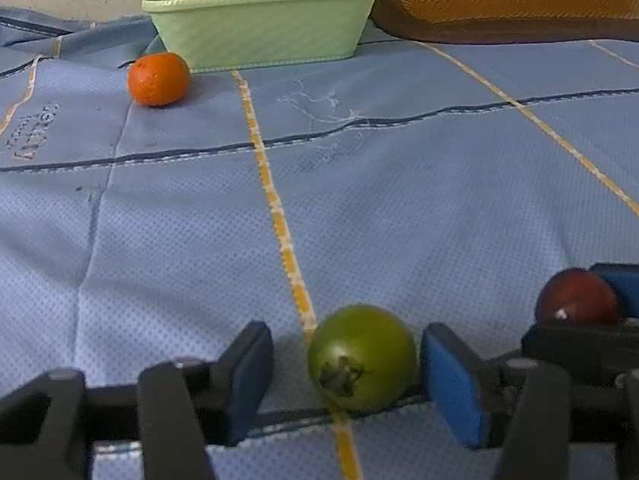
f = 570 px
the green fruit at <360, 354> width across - 27 mm
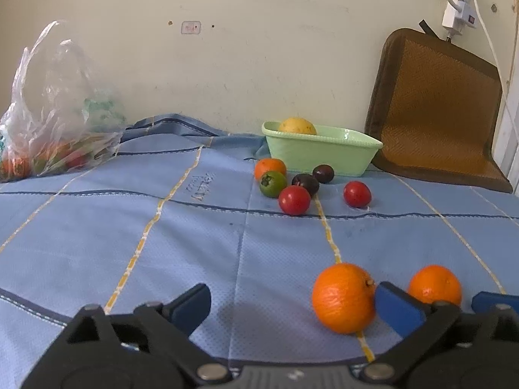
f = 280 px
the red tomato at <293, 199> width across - 29 mm
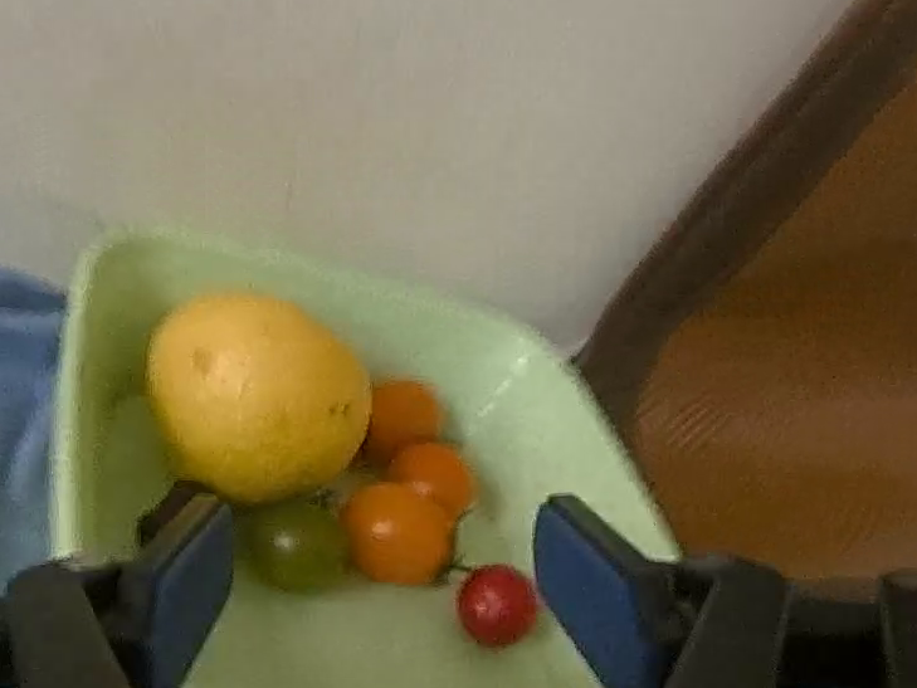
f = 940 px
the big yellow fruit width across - 60 mm
